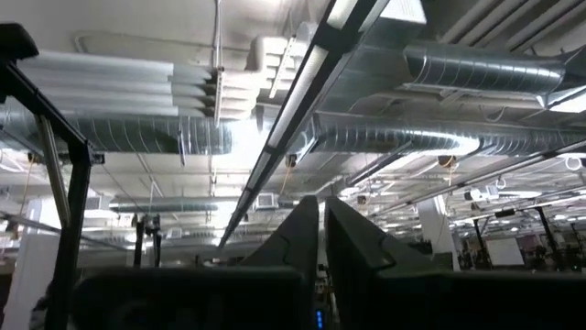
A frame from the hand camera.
### 4.5 metres — is the spot at [347, 145] closer than that to the camera? Yes or no?
Yes

### 2 metres — is the spot at [507, 170] closer than that to the camera? Yes or no?
No

### 7 metres — is the spot at [541, 120] closer than that to the camera? Yes or no?
Yes

### 0.7 metres — is the spot at [310, 50] closer than that to the camera? Yes or no?
No

